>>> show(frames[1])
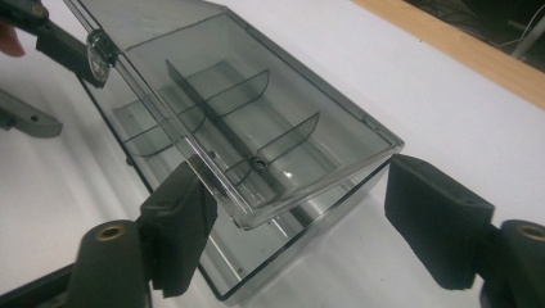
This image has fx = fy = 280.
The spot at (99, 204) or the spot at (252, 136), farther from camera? the spot at (252, 136)
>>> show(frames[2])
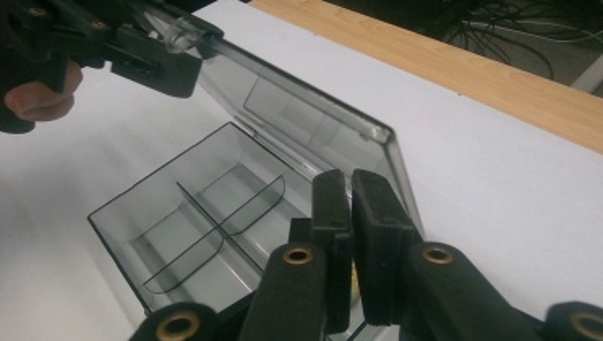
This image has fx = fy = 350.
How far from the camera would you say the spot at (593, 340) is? approx. 4.9 cm
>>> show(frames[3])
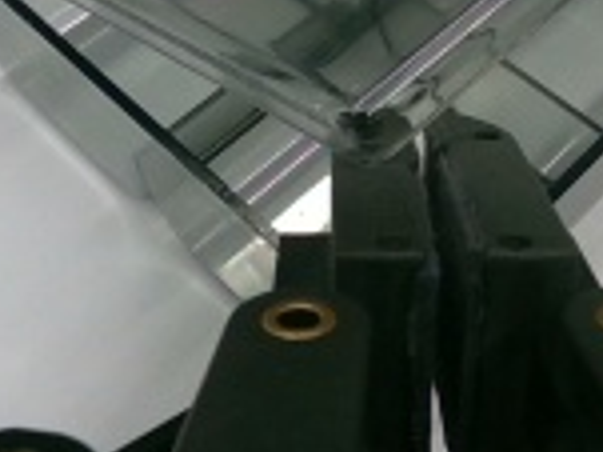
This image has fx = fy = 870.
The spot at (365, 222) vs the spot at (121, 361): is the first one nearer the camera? yes
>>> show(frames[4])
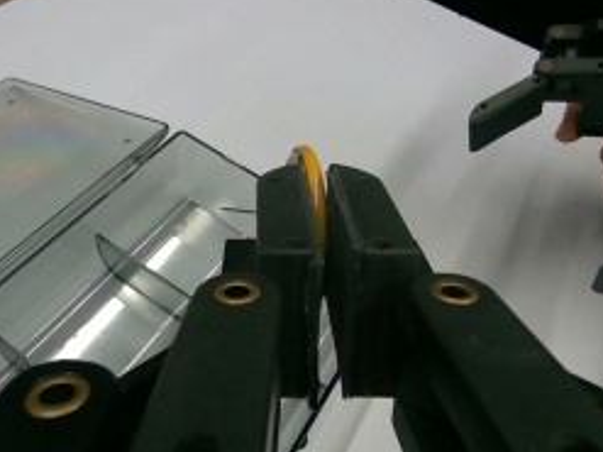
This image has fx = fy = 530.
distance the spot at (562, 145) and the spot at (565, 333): approx. 16.0 cm
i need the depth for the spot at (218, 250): approx. 27.1 cm
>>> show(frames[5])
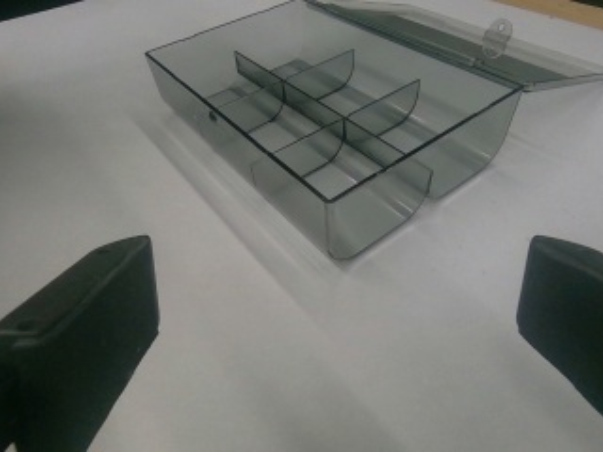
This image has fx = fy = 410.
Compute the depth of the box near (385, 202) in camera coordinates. approx. 17.7 cm
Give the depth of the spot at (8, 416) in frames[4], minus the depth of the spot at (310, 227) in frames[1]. -7.7 cm
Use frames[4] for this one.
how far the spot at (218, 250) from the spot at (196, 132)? approx. 8.7 cm
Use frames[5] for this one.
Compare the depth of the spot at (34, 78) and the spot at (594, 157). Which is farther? the spot at (34, 78)
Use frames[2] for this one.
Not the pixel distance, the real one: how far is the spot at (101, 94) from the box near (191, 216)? approx. 23.9 cm
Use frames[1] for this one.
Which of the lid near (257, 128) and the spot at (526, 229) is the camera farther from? the lid near (257, 128)
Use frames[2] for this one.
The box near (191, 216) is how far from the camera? approx. 28.2 cm
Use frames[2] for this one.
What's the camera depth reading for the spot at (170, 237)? approx. 27.1 cm
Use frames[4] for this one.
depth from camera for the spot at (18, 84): approx. 31.1 cm
